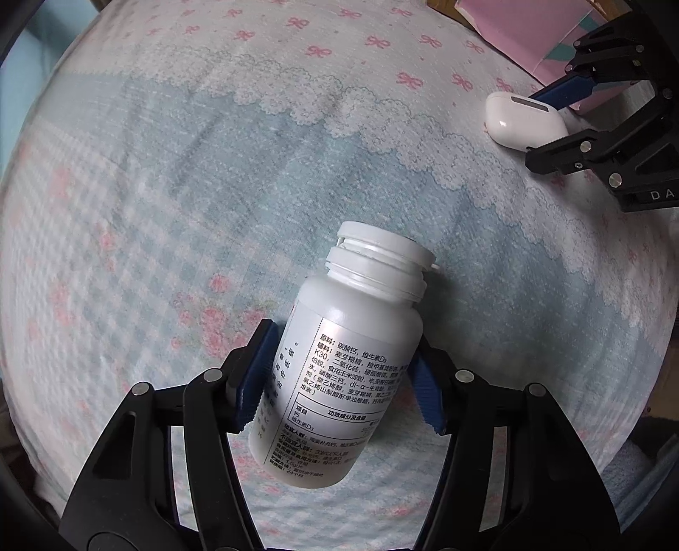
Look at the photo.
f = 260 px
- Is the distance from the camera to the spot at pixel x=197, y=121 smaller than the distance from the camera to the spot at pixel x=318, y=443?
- no
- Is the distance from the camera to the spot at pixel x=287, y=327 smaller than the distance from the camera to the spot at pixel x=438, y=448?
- yes
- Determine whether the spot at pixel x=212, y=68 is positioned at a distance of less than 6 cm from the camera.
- no
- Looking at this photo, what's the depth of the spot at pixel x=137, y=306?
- ~12.0 cm
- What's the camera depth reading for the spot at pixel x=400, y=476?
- ~11.6 cm
